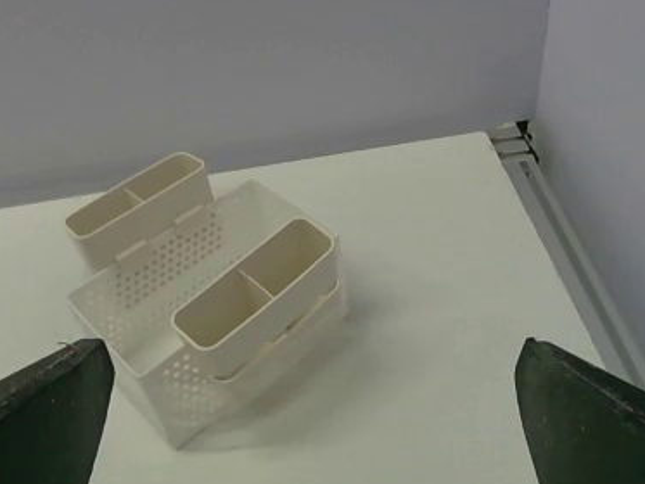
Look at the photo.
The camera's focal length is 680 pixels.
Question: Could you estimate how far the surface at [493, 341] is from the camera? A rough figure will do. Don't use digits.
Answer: Fifty-eight centimetres

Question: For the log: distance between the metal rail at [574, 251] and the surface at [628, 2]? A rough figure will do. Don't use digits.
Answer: Twenty-four centimetres

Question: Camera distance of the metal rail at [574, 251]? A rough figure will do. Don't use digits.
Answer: Sixty-eight centimetres

